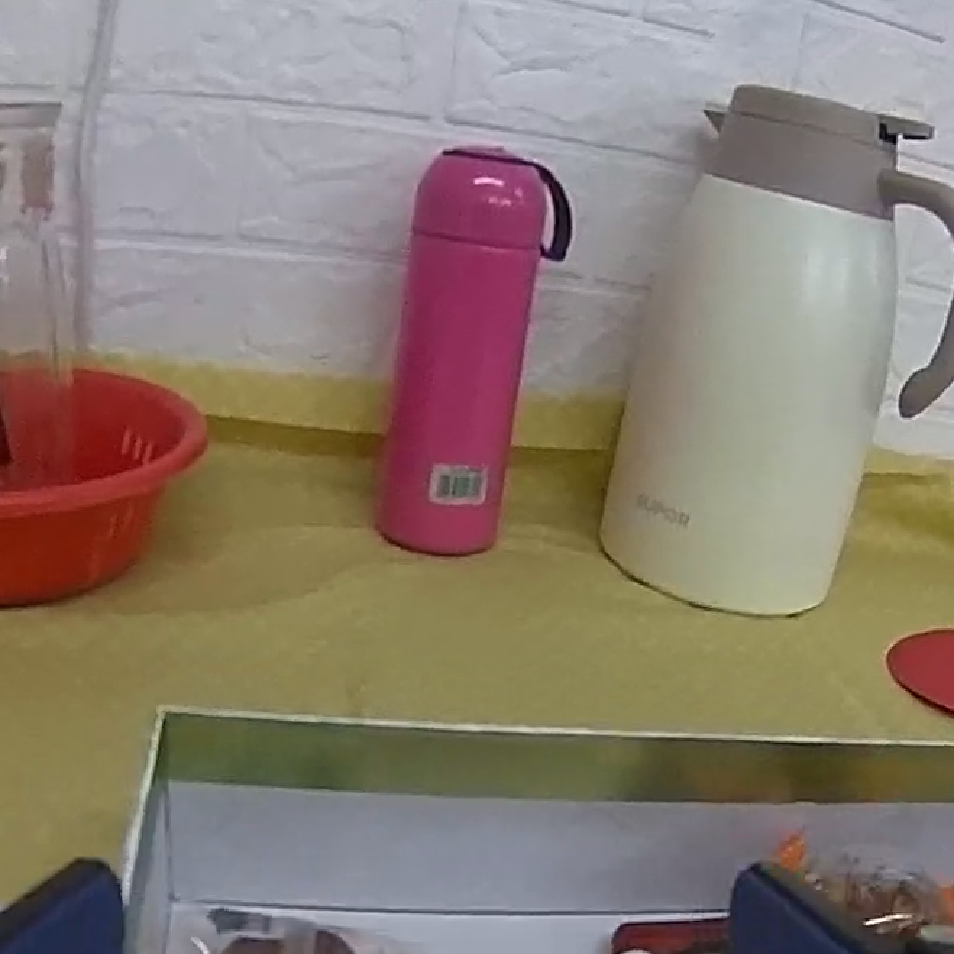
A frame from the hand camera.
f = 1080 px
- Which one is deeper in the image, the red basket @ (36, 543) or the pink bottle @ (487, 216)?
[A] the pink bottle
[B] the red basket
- [A] the pink bottle
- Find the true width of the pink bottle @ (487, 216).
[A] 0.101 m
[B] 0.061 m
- [B] 0.061 m
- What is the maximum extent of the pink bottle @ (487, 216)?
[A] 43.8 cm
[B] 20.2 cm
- [B] 20.2 cm
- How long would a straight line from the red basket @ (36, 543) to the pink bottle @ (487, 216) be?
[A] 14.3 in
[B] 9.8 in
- [B] 9.8 in
